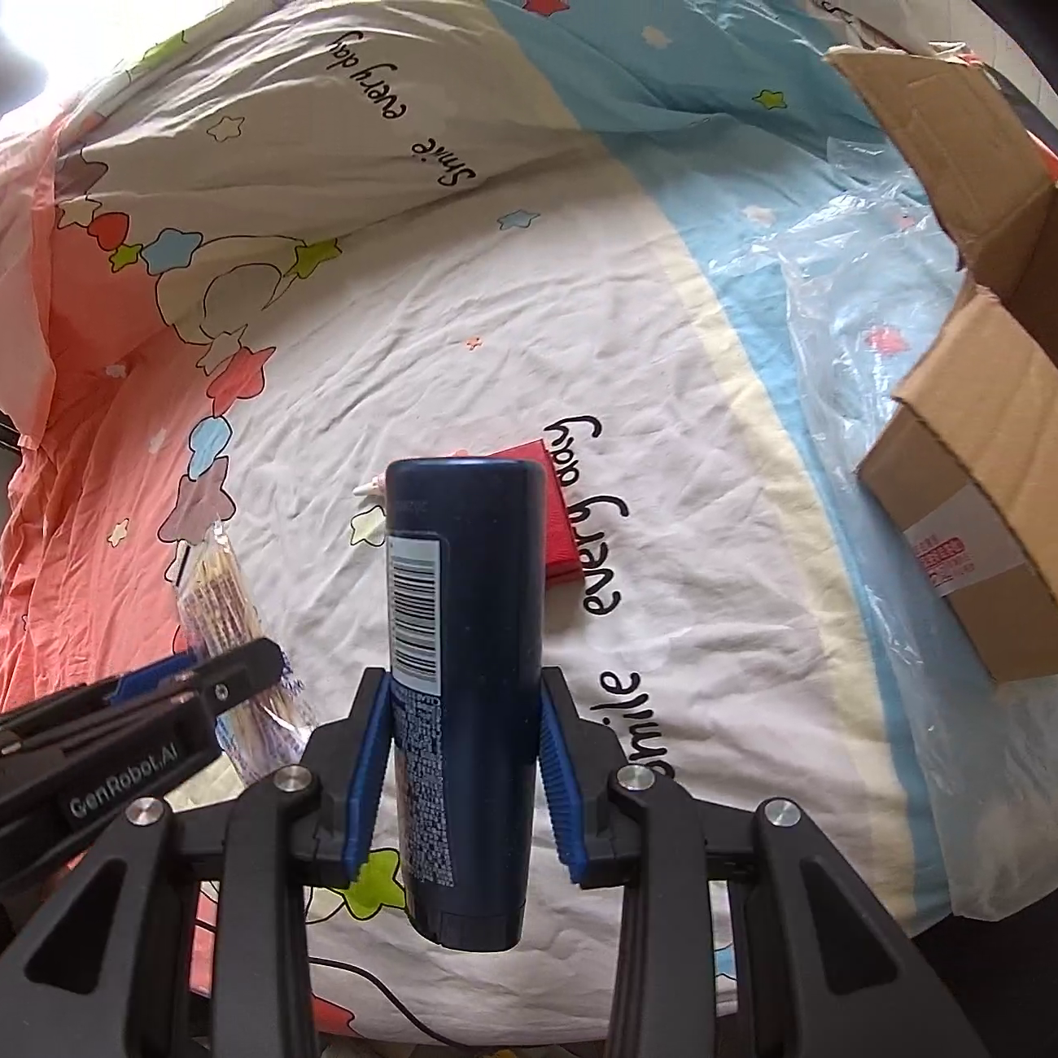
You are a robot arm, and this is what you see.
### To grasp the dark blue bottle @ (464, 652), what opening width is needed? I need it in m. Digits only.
0.031

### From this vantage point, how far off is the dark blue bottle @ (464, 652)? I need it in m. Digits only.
0.095

